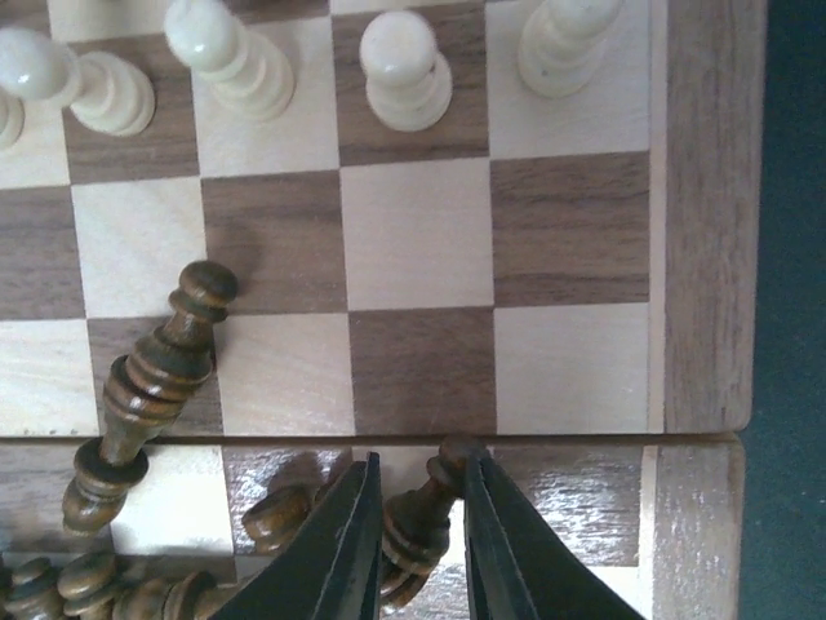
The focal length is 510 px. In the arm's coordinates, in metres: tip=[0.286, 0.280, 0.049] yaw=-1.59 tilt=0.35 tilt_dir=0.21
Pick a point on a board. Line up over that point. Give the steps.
Board: at (529, 265)
Spot straight below the gripper: (424, 475)
Error right in the picture ≈ 0.020 m
Error up in the picture ≈ 0.041 m
Picture right, in the arm's axes = (cos(yaw), sin(yaw)) = (cos(-1.59), sin(-1.59)) = (-0.019, -1.000)
Picture up, in the arm's axes = (-sin(yaw), cos(yaw)) = (1.000, -0.019)
Move = error right × picture right + error up × picture up = 0.020 × (-0.019, -1.000) + 0.041 × (1.000, -0.019) = (0.041, -0.021) m
New position = tip + move = (0.286, 0.280) + (0.041, -0.021) = (0.327, 0.259) m
Distance to move = √(0.041² + (-0.021)²) = 0.046 m
Lined up to begin with (within 0.02 m)? 0.046 ≥ 0.02, so no
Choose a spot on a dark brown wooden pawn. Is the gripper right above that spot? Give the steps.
Dark brown wooden pawn: at (150, 384)
Spot straight below the gripper: (424, 475)
Error right in the picture ≈ -0.053 m
Error up in the picture ≈ 0.019 m
Picture right, in the arm's axes = (cos(yaw), sin(yaw)) = (cos(-1.59), sin(-1.59)) = (-0.019, -1.000)
Picture up, in the arm's axes = (-sin(yaw), cos(yaw)) = (1.000, -0.019)
Move = error right × picture right + error up × picture up = -0.053 × (-0.019, -1.000) + 0.019 × (1.000, -0.019) = (0.020, 0.053) m
New position = tip + move = (0.286, 0.280) + (0.020, 0.053) = (0.306, 0.333) m
Distance to move = √(0.020² + 0.053²) = 0.057 m
Lined up (within 0.02 m)? 0.057 ≥ 0.02, so no
